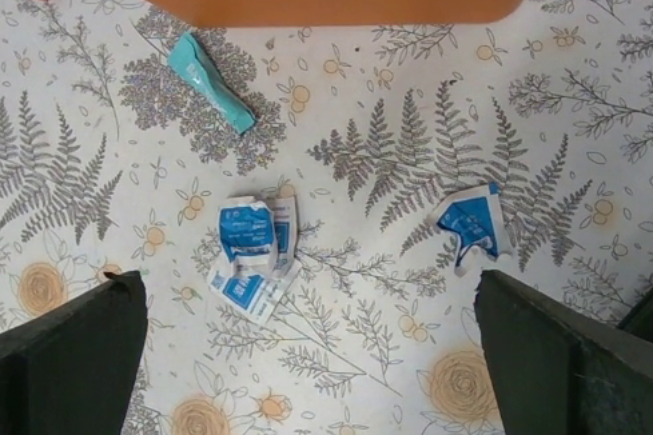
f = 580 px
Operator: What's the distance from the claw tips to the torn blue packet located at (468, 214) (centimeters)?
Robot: 19.3
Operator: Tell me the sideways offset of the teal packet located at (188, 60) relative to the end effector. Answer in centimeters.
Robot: 7.8 to the left
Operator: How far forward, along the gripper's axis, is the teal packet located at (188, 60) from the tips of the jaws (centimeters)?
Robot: 22.3
